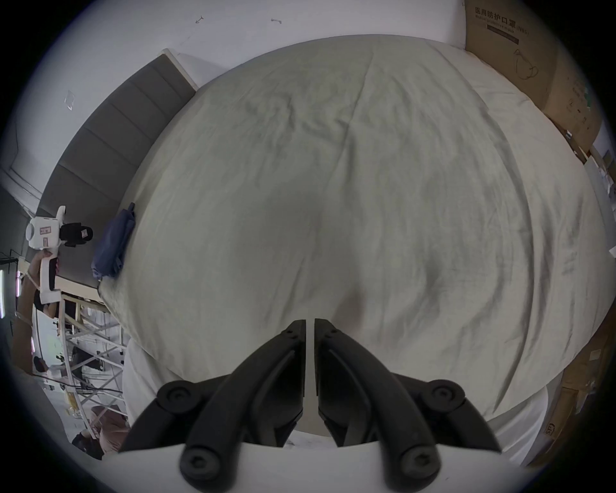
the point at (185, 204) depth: 23cm.
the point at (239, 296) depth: 16cm.
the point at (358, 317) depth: 13cm.
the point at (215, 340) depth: 16cm.
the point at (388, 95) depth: 19cm.
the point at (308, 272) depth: 15cm.
